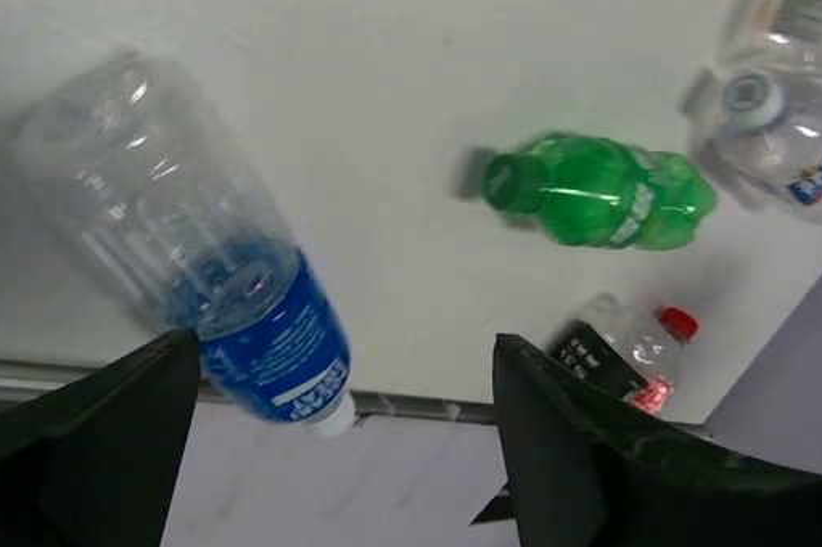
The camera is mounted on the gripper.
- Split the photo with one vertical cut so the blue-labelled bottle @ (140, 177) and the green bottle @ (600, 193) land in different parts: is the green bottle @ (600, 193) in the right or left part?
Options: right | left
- right
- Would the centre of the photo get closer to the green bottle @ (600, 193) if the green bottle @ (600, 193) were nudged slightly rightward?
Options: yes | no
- no
